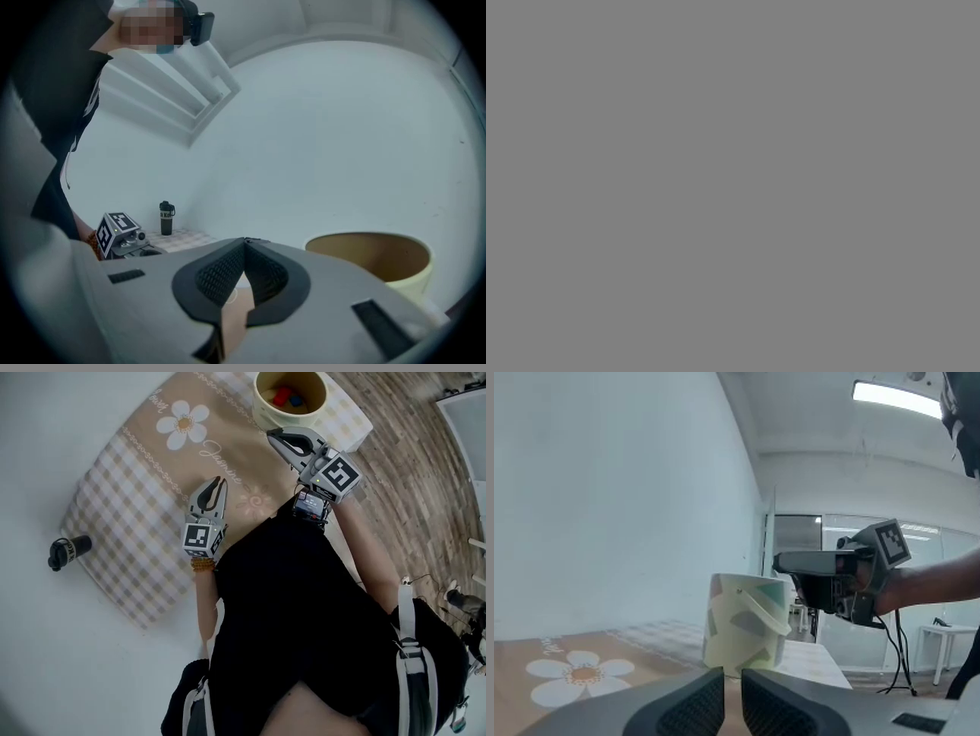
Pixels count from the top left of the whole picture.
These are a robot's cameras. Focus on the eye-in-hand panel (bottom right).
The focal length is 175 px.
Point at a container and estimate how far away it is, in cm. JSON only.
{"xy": [744, 625], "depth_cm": 29.9}
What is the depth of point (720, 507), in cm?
118.1
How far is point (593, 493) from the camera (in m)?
0.359
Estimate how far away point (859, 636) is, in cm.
239.8
